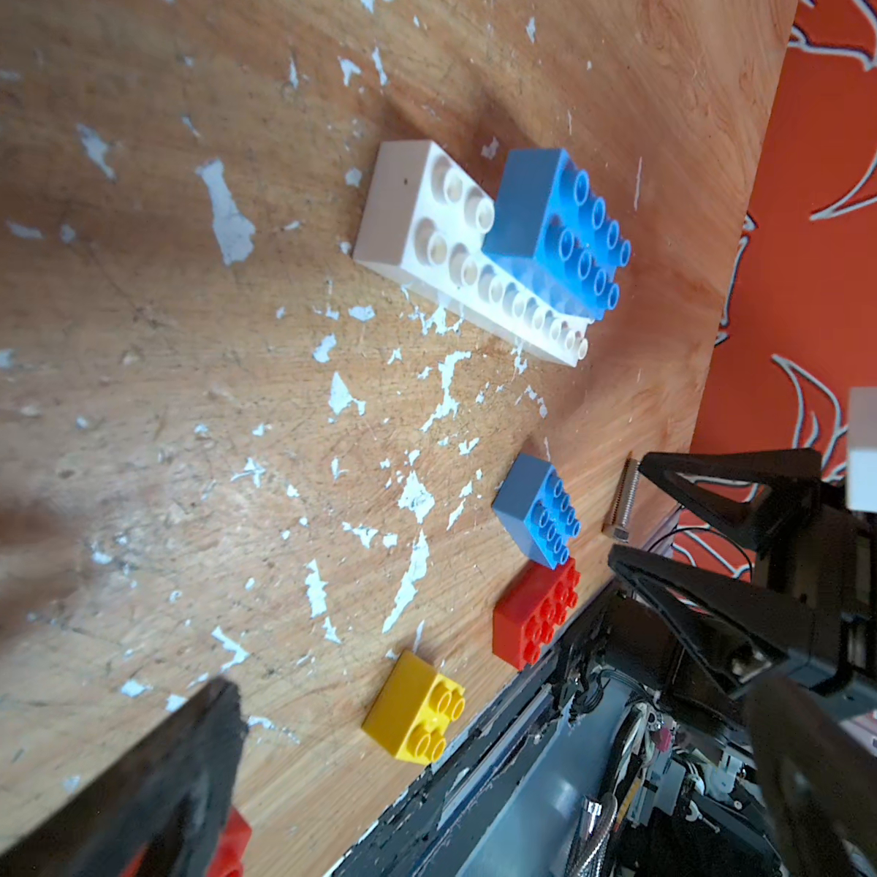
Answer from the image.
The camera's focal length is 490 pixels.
Query: If this shot were printed on clear film and looked at from the back, would the blue brick at [555, 239] appear on the right or left of the yellow brick at [419, 704]?
Result: left
Query: After exchanging the positions of the white lego brick at [428, 214] and the yellow brick at [419, 704], would the camera see the yellow brick at [419, 704] as the nearer of the two?
Result: yes
Query: Consider two claims. First: the white lego brick at [428, 214] is farther from the lens than the yellow brick at [419, 704]. Second: the yellow brick at [419, 704] is farther from the lens than the white lego brick at [428, 214]. Which one is wrong, the second claim or the first claim?
Result: the first claim
Query: Would 'it's to the left of the blue brick at [555, 239]' be a correct hint for locating the yellow brick at [419, 704] in this photo?
Result: yes
